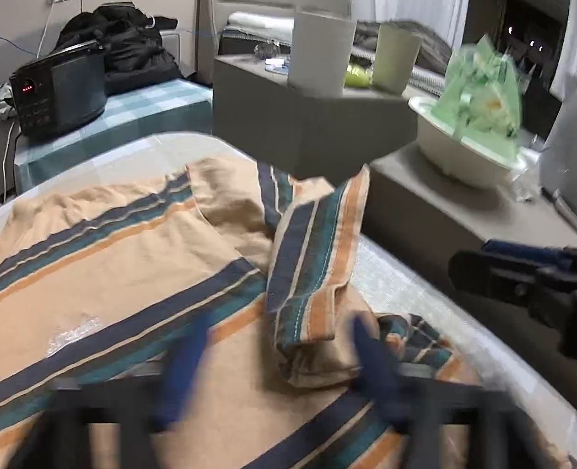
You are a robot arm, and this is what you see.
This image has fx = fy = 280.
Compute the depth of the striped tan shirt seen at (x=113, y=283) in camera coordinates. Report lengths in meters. 0.166m.
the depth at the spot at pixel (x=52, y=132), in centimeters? 47.1cm.
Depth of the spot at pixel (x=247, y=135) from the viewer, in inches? 20.9in.
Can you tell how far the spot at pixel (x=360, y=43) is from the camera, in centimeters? 182.3cm.
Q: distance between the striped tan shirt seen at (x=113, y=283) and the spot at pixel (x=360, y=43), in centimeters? 240.2cm.
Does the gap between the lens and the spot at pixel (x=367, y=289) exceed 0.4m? No.
